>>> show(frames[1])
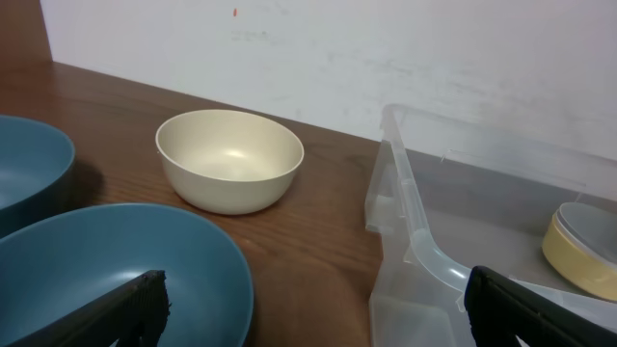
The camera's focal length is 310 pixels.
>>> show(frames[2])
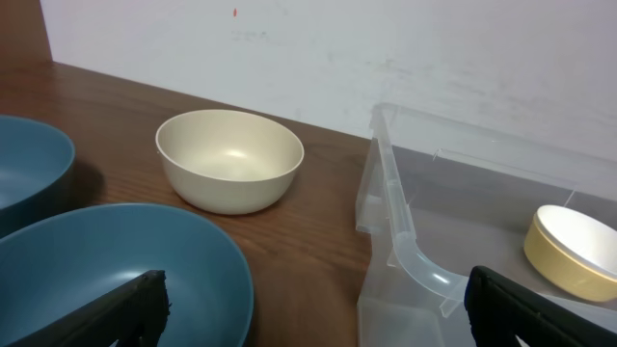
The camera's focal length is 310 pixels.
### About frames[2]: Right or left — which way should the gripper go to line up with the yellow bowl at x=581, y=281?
right

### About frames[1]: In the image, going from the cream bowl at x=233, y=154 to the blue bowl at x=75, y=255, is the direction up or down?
down

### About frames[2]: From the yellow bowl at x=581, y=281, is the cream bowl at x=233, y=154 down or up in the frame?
up

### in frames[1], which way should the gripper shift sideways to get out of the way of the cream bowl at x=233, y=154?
right

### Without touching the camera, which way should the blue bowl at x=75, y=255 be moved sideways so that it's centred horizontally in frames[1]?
right

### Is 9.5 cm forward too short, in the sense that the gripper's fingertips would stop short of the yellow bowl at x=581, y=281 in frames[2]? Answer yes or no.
Yes.

